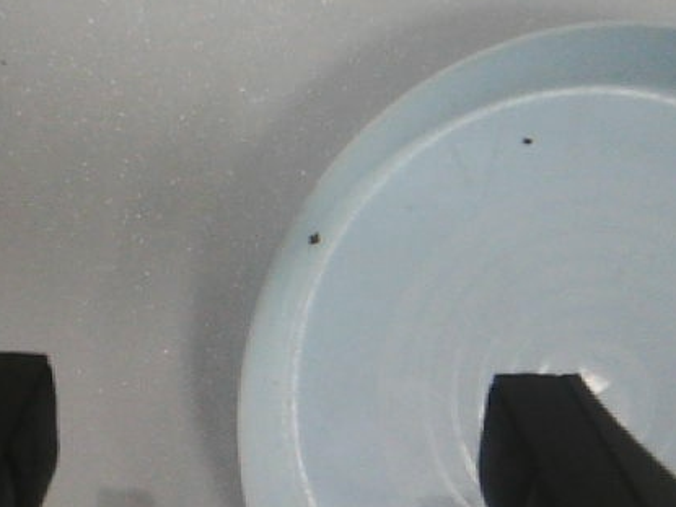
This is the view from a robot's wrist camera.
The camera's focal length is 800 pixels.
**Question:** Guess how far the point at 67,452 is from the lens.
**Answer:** Around 196 mm

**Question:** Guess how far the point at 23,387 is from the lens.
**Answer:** Around 96 mm

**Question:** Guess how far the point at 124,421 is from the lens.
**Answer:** Around 200 mm

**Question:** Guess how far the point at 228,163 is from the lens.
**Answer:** Around 203 mm

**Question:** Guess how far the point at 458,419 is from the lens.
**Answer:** Around 212 mm

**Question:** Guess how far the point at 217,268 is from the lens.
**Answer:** Around 203 mm

